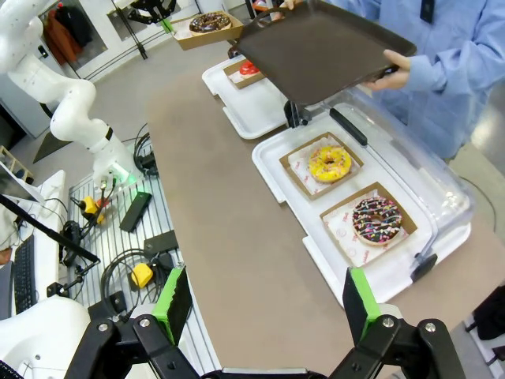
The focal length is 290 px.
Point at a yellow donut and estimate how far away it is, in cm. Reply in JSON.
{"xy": [330, 162], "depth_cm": 61.1}
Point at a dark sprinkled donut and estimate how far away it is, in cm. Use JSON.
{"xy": [213, 21], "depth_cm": 54.0}
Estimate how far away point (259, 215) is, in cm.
61.3
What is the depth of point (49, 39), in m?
2.792
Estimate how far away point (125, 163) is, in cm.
98.0
